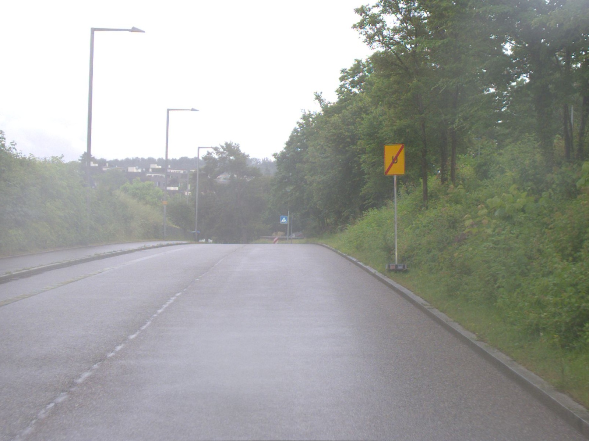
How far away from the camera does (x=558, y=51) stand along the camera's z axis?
22.9m

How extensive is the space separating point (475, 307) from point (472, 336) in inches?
83.8

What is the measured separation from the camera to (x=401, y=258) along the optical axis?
2907cm

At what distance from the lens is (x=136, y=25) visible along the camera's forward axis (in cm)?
4709

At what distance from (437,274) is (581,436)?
47.0 feet

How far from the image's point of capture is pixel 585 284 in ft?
40.8

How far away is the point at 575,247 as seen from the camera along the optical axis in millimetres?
15071

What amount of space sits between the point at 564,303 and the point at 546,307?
0.73 ft

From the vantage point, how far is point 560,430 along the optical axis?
27.3ft

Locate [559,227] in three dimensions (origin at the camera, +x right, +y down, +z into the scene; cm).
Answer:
(368, 9, 1757)

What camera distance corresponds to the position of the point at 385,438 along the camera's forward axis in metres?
7.99

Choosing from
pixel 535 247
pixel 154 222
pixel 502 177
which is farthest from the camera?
pixel 154 222

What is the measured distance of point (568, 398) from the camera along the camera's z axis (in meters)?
9.25

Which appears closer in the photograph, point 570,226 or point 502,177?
point 570,226

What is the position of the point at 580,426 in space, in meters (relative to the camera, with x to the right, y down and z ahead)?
(1.92, 1.37, 8.48)

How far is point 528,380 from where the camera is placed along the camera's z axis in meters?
10.4

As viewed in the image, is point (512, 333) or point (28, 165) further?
point (28, 165)

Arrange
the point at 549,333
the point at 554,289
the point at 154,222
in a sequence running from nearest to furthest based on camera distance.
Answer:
the point at 549,333, the point at 554,289, the point at 154,222

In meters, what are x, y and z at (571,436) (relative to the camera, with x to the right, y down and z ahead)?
(1.79, 1.39, 8.17)

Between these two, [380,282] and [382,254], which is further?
[382,254]

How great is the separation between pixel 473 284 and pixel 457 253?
4.27m

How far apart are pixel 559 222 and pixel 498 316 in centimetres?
346

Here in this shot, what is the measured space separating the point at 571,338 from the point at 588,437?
361 centimetres
